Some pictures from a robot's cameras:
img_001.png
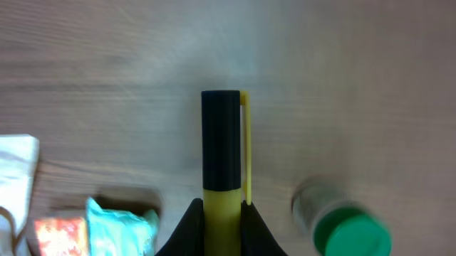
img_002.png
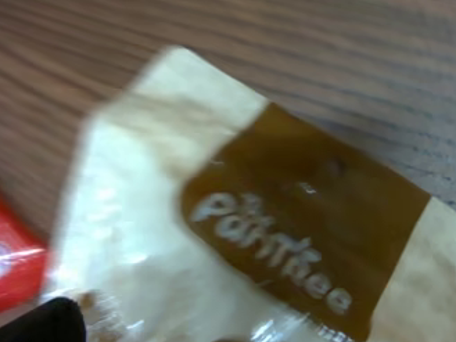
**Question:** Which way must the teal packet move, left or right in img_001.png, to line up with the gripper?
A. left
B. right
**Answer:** B

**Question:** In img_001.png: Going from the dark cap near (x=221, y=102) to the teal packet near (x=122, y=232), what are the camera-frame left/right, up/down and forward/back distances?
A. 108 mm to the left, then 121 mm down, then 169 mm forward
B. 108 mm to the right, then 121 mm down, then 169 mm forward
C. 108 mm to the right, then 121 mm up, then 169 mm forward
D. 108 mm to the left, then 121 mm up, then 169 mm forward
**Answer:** A

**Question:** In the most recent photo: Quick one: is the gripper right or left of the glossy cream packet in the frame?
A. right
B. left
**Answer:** B

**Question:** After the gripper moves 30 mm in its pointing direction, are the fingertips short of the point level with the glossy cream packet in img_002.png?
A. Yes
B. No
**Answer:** A

